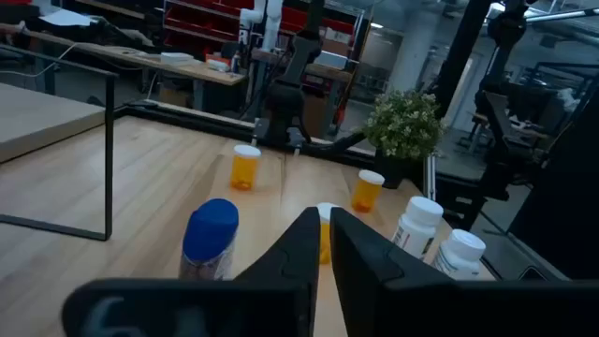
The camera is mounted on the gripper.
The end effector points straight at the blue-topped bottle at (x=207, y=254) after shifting 88 millimeters left and 94 millimeters down.
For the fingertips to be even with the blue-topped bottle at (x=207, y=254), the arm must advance 114 millimeters.
